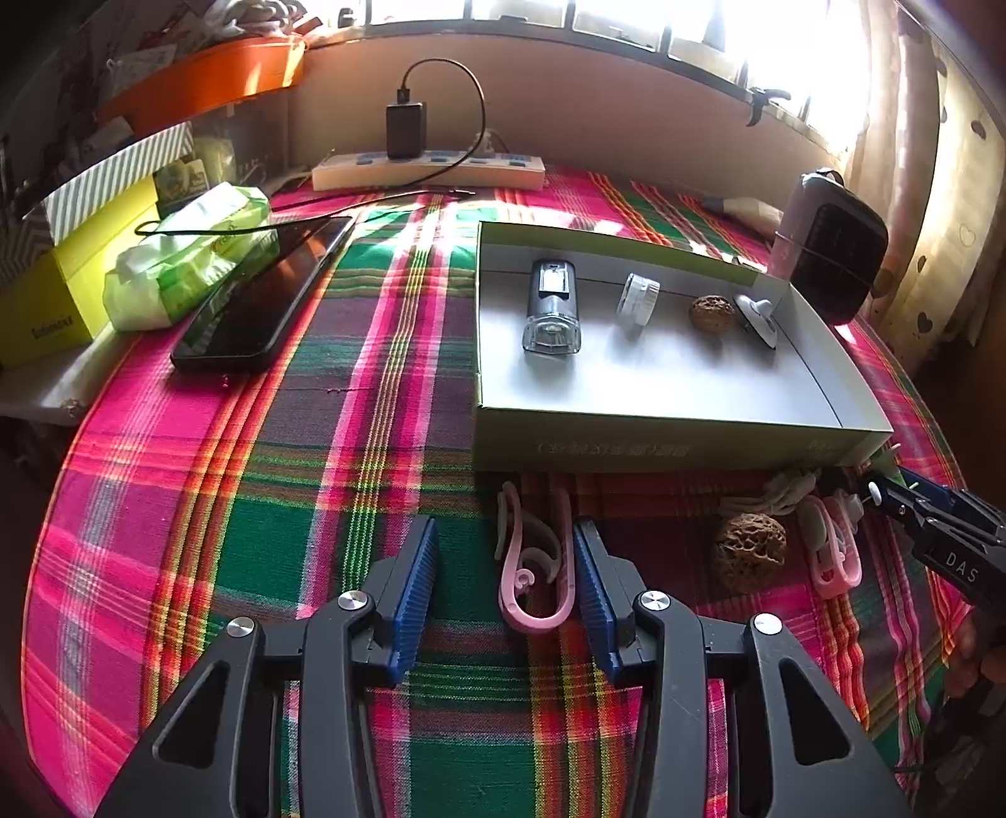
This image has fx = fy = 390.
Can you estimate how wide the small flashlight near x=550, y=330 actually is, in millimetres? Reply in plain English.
The physical width of the small flashlight near x=550, y=330 comes out to 24 millimetres.
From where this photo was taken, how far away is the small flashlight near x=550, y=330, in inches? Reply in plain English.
The distance from the camera to the small flashlight near x=550, y=330 is 6.8 inches.
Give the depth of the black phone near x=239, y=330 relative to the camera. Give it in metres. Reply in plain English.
The range from the camera to the black phone near x=239, y=330 is 0.168 metres.
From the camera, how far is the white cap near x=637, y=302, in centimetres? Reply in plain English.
Relative to the camera, the white cap near x=637, y=302 sits at a depth of 19.2 centimetres.
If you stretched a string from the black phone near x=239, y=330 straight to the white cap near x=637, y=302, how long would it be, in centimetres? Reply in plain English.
The real-world distance between the black phone near x=239, y=330 and the white cap near x=637, y=302 is approximately 21.5 centimetres.
